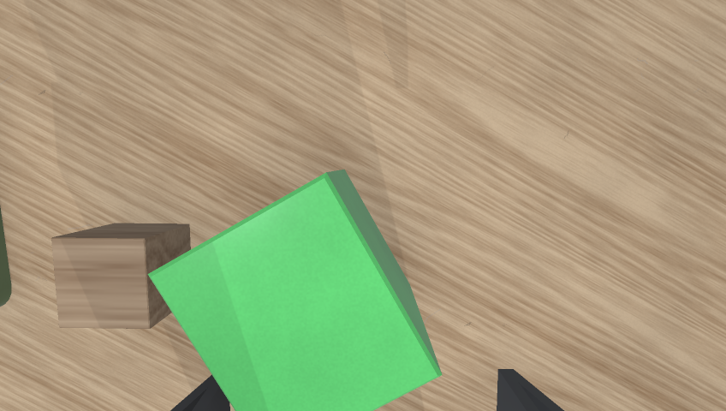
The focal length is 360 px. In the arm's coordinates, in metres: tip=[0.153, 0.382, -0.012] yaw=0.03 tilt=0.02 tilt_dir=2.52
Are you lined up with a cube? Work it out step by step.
Cube: pixel (115, 274)
Going straight down, the gripper lands at: (364, 315)
Gap right in the picture ≈ -0.085 m
Gap up in the picture ≈ 0.030 m
Picture right, in the arm's axes = (cos(yaw), sin(yaw)) = (cos(0.03), sin(0.03)) = (1.000, 0.030)
Picture up, in the arm's axes = (-sin(yaw), cos(yaw)) = (-0.030, 1.000)
Move = gap right × picture right + gap up × picture up = -0.085 × (1.000, 0.030) + 0.030 × (-0.030, 1.000) = (-0.086, 0.027) m
Goal = tip + move = (0.153, 0.382) + (-0.086, 0.027) = (0.067, 0.409) m
Length of the move = √((-0.086)² + 0.027²) = 0.090 m
Lined up (within 0.02 m)? 0.090 ≥ 0.02, so no
